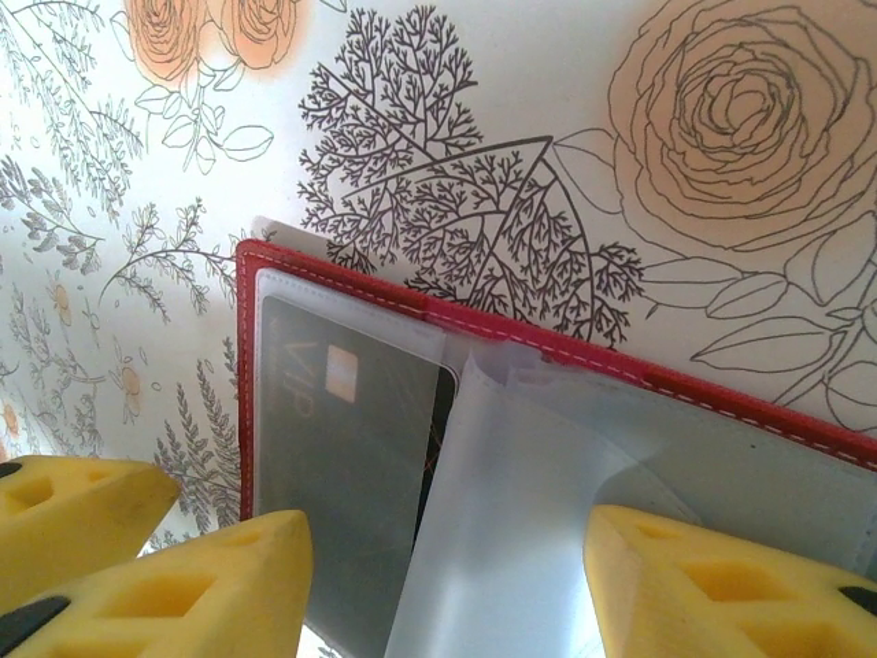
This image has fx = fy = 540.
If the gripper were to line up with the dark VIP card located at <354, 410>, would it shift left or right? Left.
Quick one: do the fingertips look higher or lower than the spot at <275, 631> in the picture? Higher.
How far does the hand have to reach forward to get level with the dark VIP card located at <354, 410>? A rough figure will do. Approximately 0.03 meters.
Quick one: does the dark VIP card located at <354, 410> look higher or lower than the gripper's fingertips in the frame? Higher.
